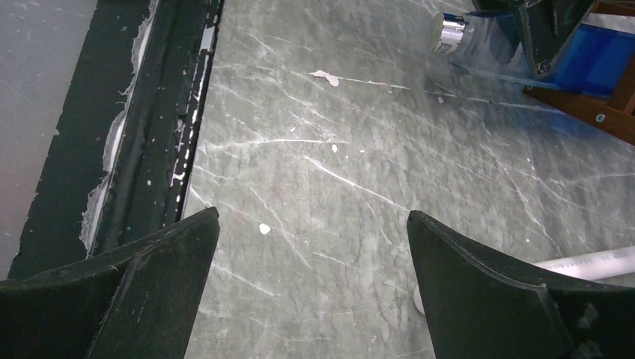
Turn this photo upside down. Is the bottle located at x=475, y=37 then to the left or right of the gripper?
left
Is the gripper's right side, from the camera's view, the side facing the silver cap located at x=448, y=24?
yes
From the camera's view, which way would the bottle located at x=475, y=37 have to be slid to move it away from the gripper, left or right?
right
